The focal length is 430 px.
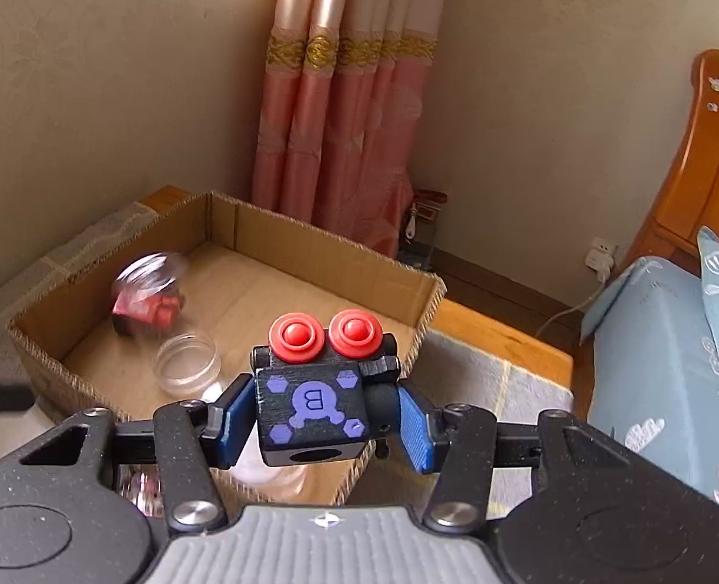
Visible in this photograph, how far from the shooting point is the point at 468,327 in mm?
452

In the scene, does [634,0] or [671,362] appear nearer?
[671,362]

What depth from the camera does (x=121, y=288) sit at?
325 millimetres

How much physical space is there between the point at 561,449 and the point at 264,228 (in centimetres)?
37.7

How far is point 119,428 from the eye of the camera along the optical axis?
0.09 m

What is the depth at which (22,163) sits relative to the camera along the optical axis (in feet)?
1.09

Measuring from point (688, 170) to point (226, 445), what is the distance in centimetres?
121.0

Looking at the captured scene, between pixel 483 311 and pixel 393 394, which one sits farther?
pixel 483 311

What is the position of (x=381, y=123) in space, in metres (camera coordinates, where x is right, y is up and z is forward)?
(0.052, 0.370, 0.920)

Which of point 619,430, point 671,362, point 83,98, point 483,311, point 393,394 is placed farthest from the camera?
point 483,311

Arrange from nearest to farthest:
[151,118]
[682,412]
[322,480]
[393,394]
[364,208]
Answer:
[393,394] → [322,480] → [151,118] → [682,412] → [364,208]

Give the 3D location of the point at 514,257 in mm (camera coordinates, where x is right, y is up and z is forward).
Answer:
(507, 112, 1374)

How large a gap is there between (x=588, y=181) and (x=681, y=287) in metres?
0.43

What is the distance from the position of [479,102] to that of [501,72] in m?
0.11

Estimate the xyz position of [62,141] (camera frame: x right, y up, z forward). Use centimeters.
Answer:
(-31.8, 16.4, 37.4)

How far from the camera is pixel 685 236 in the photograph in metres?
0.93

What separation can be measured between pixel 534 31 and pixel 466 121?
0.35 m

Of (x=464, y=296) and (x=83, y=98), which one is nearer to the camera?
(x=83, y=98)

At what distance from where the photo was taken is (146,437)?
0.08 m

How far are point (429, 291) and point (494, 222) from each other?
103.8 centimetres

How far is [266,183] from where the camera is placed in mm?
735

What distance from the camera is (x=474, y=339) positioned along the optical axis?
44.0 cm

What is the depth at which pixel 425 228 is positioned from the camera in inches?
49.36
